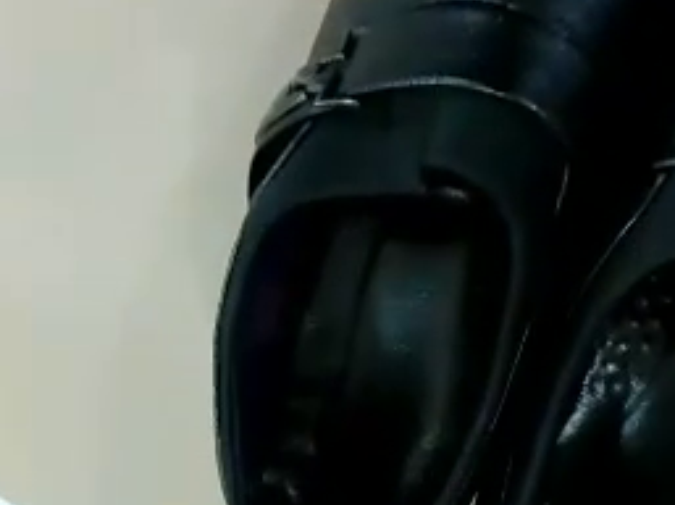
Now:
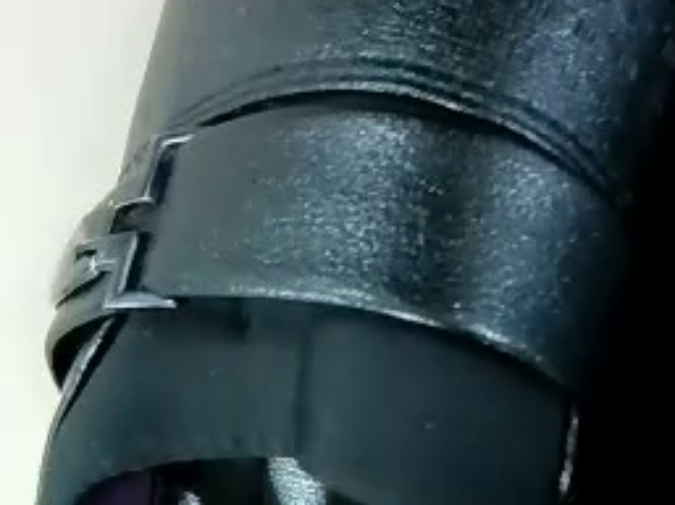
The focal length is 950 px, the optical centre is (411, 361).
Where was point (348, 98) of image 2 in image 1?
[459, 3]
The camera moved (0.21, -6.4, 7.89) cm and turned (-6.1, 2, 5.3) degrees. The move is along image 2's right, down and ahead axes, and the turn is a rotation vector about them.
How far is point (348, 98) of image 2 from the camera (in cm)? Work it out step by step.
Same point in image 1: (459, 3)
Lens distortion: too large to triangulate
Depth ≈ 9.8 cm
